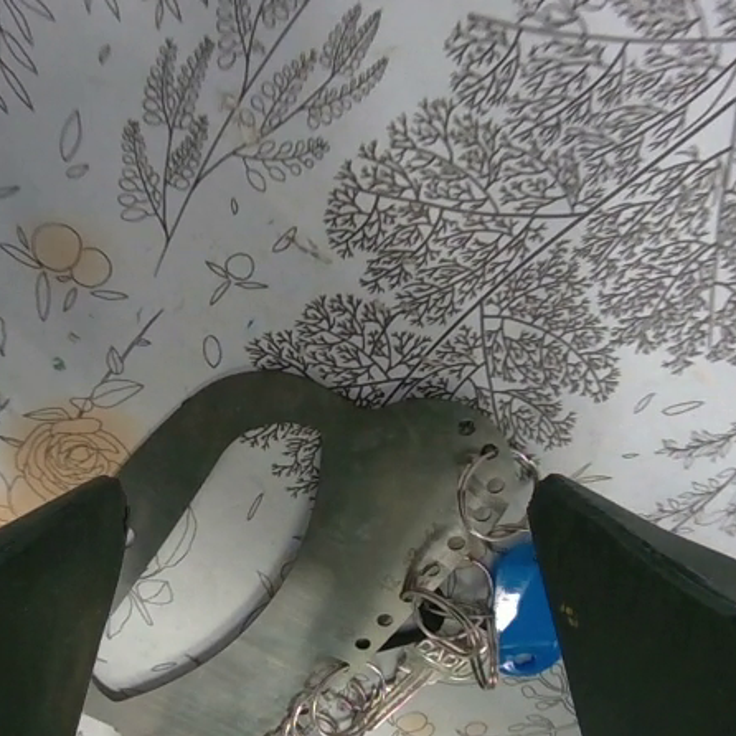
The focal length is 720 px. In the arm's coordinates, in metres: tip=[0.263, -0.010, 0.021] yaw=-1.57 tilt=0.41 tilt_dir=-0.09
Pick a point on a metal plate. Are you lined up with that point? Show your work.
Metal plate: pixel (400, 449)
Where the gripper would land: (325, 447)
Gap right in the picture ~ 0.018 m
Gap up in the picture ~ -0.001 m
Picture right, in the arm's axes = (cos(yaw), sin(yaw)) = (cos(-1.57), sin(-1.57)) = (0.001, -1.000)
Picture up, in the arm's axes = (-sin(yaw), cos(yaw)) = (1.000, 0.001)
Move = gap right * picture right + gap up * picture up = 0.018 * (0.001, -1.000) + (-0.001) * (1.000, 0.001) = (-0.001, -0.018) m
Goal = tip + move = (0.263, -0.010) + (-0.001, -0.018) = (0.262, -0.028) m
Length of the move = sqrt((-0.001)**2 + (-0.018)**2) = 0.018 m
Lined up (within 0.02 m)? 0.018 < 0.02, so yes
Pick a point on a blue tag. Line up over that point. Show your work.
Blue tag: pixel (527, 634)
Where the gripper would land: (325, 447)
Gap right in the picture ~ 0.054 m
Gap up in the picture ~ -0.061 m
Picture right, in the arm's axes = (cos(yaw), sin(yaw)) = (cos(-1.57), sin(-1.57)) = (0.001, -1.000)
Picture up, in the arm's axes = (-sin(yaw), cos(yaw)) = (1.000, 0.001)
Move = gap right * picture right + gap up * picture up = 0.054 * (0.001, -1.000) + (-0.061) * (1.000, 0.001) = (-0.061, -0.054) m
Goal = tip + move = (0.263, -0.010) + (-0.061, -0.054) = (0.202, -0.064) m
Length of the move = sqrt((-0.061)**2 + (-0.054)**2) = 0.081 m
Lined up before moving (within 0.02 m)? 0.081 >= 0.02, so no
